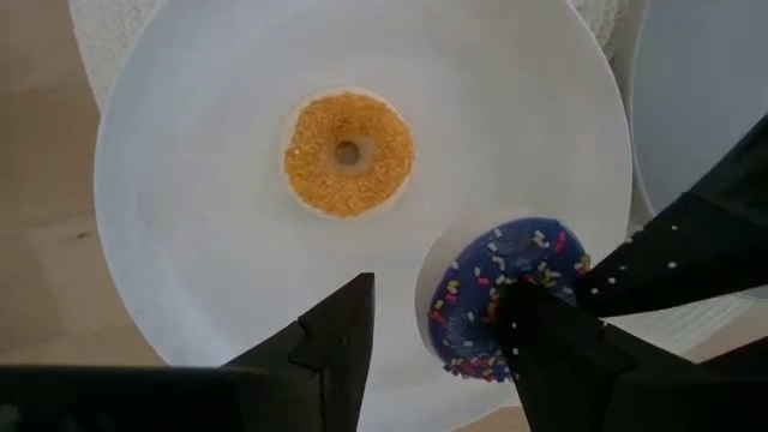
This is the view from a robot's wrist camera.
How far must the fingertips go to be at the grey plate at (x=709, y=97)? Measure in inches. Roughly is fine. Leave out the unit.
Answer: 7
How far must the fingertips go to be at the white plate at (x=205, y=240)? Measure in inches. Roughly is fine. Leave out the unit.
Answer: 3
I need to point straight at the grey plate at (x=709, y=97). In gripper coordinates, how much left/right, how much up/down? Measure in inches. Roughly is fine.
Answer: 5 to the right and 2 up
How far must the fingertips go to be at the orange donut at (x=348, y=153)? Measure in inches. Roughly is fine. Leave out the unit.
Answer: 2
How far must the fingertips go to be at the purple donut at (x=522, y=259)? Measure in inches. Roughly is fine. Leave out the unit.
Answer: 1
